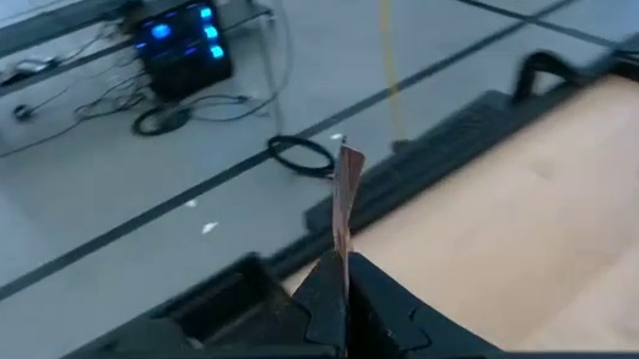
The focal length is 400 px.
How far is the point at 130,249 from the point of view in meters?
1.492

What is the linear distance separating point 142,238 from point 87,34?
1470 mm

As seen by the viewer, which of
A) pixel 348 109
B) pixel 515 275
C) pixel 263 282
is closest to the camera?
pixel 263 282

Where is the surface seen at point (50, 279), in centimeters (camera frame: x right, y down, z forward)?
(-101.2, 37.9, 142.8)

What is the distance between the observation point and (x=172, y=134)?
6.595ft

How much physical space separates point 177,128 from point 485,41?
1.774 m

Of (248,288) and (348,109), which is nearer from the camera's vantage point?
(248,288)

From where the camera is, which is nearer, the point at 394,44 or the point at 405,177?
the point at 405,177

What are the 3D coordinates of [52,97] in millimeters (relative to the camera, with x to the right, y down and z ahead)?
(-1696, -521, 2453)

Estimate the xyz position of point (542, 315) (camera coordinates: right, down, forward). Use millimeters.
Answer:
(172, 105, 306)

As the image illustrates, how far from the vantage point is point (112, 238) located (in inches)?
60.90

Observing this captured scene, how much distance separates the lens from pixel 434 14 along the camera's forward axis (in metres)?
2.629

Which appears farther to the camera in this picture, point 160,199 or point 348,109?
point 348,109

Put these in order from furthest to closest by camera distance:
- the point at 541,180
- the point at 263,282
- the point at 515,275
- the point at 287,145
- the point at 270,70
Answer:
the point at 270,70 → the point at 287,145 → the point at 541,180 → the point at 515,275 → the point at 263,282

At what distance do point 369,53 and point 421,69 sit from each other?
0.349 meters

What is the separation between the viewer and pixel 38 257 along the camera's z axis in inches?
59.68

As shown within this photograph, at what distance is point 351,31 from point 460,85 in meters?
0.910

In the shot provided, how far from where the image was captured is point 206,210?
1.597 m

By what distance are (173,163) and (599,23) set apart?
7.945 ft

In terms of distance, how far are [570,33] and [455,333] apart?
2700 mm

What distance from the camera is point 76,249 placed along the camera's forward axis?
152.4 cm

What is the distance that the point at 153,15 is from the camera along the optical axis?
1.973m

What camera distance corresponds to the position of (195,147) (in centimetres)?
190.8
